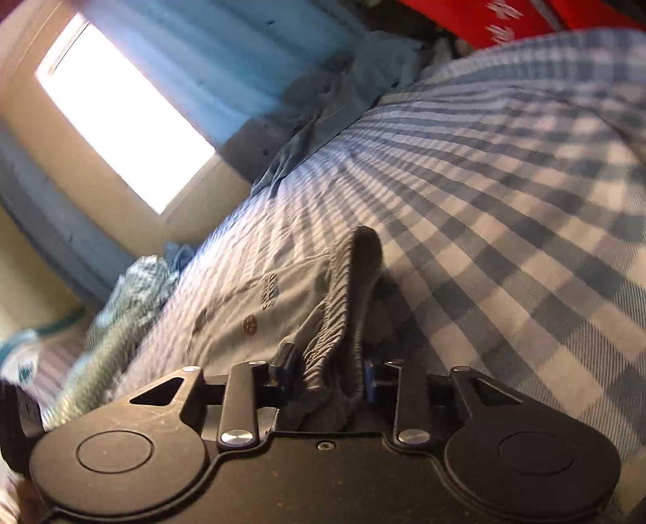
The real-world distance between the surface at (350, 189) and the surface at (423, 474) is approximately 0.398m.
The z-distance from the camera to the surface at (350, 189) is 0.409m.
Of the surface at (345, 351) and the surface at (140, 376), the one with the larger depth is the surface at (140, 376).
The camera sees the surface at (365, 123) at a depth of 0.721m.
Of the surface at (476, 318) and the surface at (423, 474), the one in front from the camera's view is the surface at (423, 474).
Judging by eye, the surface at (401, 52) is 0.776m from the camera.
The distance from the surface at (476, 318) to the surface at (401, 52) is 1.022m.
